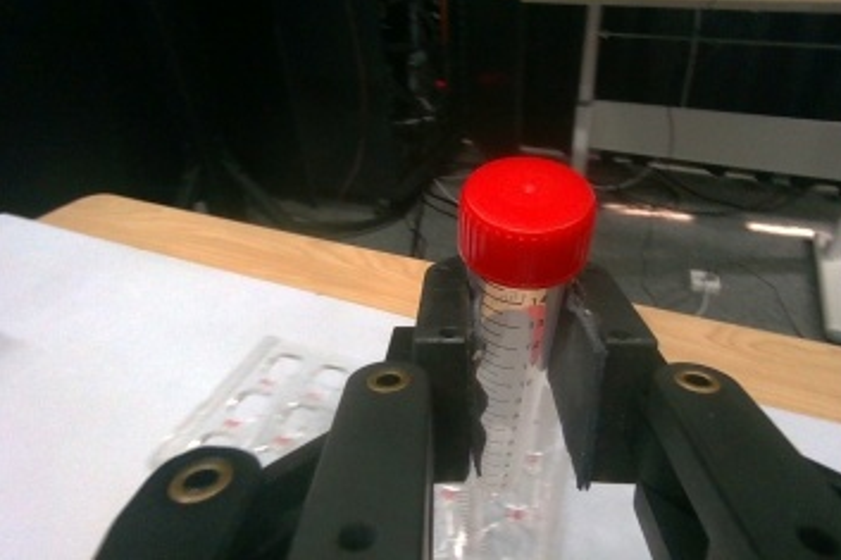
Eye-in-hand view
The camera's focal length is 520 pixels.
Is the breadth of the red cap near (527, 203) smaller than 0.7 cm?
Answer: No.
